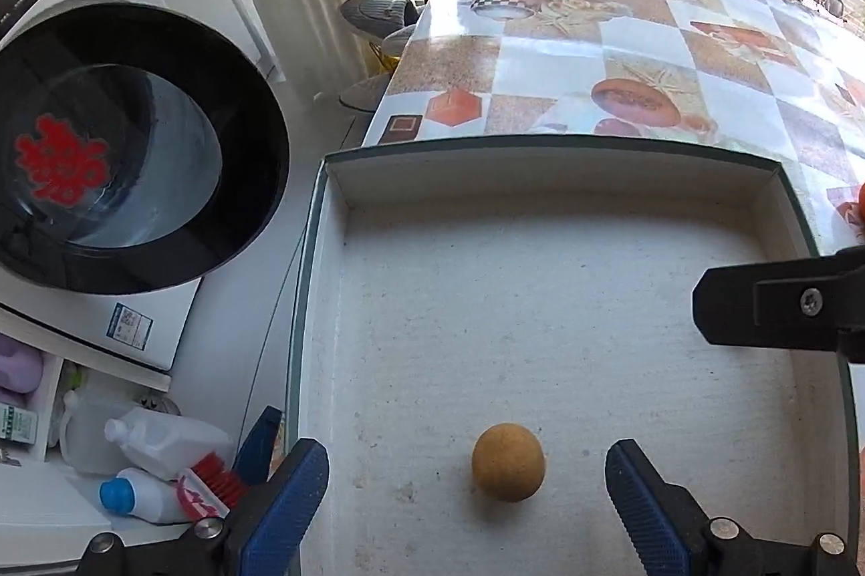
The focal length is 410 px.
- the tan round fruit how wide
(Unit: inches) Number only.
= 1.0
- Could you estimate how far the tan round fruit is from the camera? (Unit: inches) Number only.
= 4.8
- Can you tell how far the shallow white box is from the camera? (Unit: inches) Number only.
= 6.5
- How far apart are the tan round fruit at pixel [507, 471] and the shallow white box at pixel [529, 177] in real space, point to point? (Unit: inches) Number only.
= 4.6
